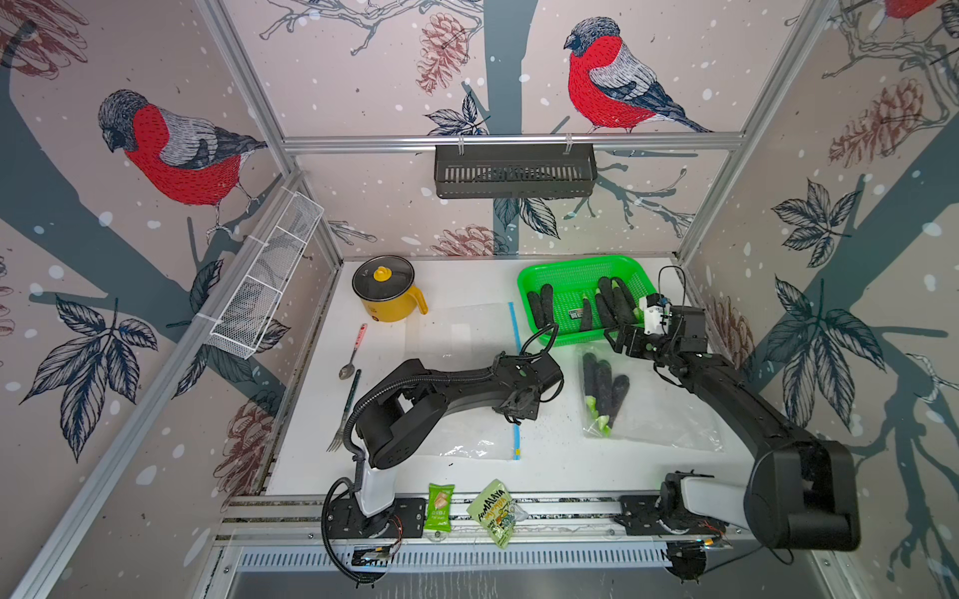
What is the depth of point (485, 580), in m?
0.684
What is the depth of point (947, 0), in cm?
50.2
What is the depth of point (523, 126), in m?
0.952
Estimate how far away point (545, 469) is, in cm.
81.7
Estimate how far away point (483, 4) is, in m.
0.761
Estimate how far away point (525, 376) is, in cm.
66.6
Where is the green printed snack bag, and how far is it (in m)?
(493, 506), 0.752 m
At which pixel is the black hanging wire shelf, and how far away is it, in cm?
(488, 172), 108.3 cm
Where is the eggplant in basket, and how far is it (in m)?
(626, 309), 1.027 m
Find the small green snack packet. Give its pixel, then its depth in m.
(439, 517), 0.735 m
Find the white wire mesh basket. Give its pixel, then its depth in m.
(249, 307), 0.828 m
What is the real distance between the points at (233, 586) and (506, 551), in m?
0.523
